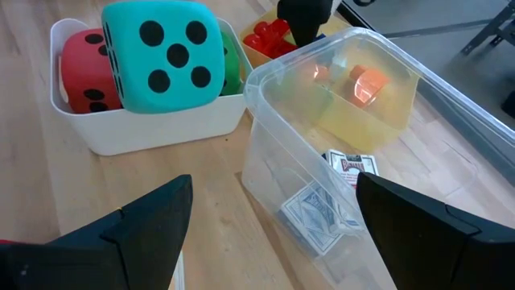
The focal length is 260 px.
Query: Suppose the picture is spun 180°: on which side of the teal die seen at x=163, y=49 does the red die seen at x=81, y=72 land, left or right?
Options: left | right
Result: right
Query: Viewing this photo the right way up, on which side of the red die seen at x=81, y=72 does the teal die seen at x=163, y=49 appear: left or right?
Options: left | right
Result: right
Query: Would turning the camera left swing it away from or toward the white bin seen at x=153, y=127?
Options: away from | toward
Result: toward
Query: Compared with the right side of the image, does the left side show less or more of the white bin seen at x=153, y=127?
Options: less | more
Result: more
